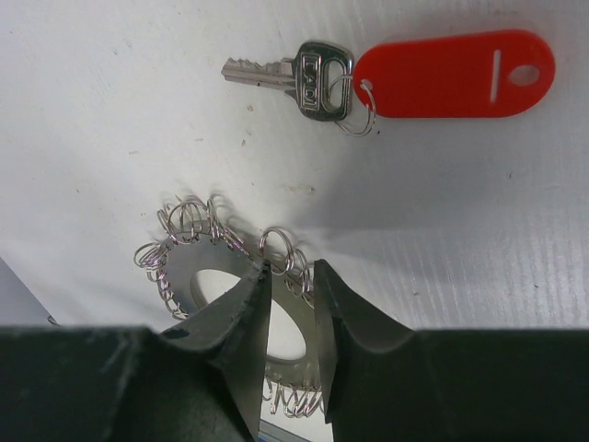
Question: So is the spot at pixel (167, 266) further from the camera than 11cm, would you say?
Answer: Yes.

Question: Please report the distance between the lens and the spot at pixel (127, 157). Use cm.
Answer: 20.6cm.

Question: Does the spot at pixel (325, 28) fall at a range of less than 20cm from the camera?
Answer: Yes.

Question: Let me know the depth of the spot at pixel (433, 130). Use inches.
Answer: 4.1in.

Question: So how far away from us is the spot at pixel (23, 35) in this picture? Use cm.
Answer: 19.4cm.

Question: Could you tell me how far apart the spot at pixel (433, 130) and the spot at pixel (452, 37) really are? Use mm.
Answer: 27mm.

